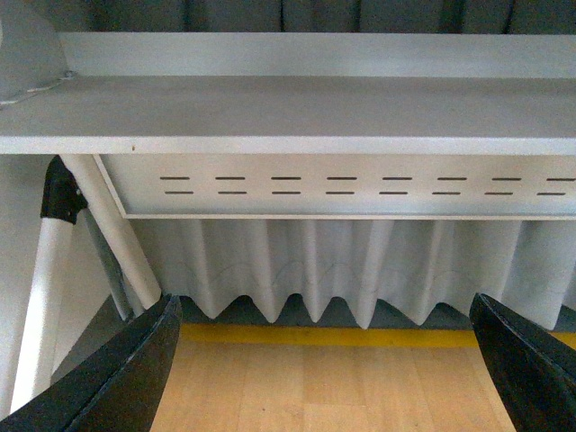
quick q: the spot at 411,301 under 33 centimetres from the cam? No.
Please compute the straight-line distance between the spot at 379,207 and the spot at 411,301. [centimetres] 28.4 centimetres.
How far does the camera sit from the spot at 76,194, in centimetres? 49.0 centimetres.
